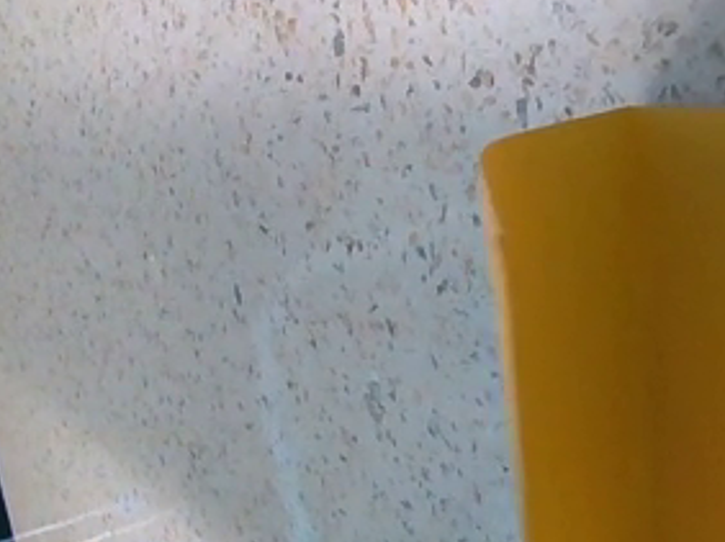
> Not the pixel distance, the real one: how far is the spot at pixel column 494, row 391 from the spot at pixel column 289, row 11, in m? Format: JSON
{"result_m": 0.090}
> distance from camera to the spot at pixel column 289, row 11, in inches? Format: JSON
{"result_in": 8.4}
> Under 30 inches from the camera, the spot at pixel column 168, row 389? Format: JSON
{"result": true}
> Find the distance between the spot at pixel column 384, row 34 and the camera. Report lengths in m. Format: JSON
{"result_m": 0.184}
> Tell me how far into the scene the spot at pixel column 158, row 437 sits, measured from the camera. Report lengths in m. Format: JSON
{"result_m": 0.348}
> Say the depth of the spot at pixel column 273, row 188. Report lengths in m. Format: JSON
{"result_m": 0.235}
